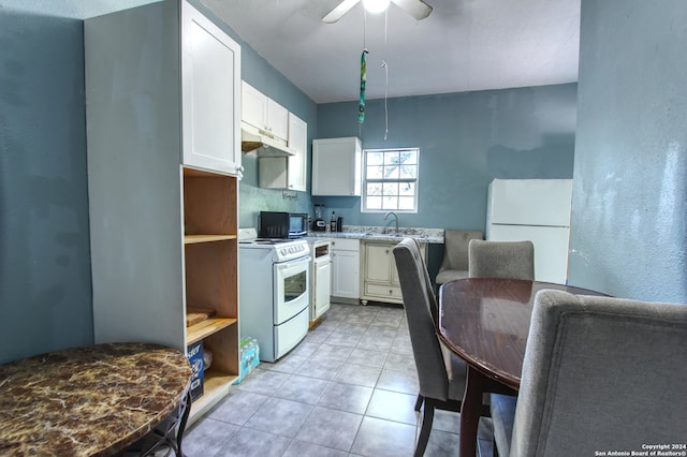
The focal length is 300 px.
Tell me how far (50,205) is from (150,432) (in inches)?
39.9

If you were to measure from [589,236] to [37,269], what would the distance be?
2.68m

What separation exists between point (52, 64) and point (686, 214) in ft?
8.06

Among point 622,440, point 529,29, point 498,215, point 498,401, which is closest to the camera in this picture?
point 622,440

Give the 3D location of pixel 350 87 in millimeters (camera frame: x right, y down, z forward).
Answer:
(90, -1814, 3834)

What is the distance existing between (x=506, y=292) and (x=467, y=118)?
298 cm

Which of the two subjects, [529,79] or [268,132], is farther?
[529,79]

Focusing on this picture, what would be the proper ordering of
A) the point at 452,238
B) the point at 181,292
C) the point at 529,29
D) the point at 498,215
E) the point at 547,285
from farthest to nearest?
the point at 452,238 → the point at 498,215 → the point at 529,29 → the point at 547,285 → the point at 181,292

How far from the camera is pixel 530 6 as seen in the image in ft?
7.43

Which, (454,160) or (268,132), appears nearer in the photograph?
(268,132)

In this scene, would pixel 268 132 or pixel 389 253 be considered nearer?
pixel 268 132

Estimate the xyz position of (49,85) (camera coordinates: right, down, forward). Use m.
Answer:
(-1.21, -0.59, 1.23)

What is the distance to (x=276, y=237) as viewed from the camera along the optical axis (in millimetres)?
3045

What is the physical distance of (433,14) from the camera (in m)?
2.38

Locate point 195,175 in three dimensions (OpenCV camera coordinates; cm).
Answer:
(-88, -32, 178)

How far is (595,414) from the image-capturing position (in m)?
0.54

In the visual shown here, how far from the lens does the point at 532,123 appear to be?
368 cm

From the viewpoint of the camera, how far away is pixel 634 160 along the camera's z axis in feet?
4.28

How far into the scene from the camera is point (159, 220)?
1354 millimetres

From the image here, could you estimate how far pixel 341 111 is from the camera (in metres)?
4.40

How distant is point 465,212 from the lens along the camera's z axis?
3.95 metres

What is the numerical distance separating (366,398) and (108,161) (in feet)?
6.28

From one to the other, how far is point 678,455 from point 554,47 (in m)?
3.42
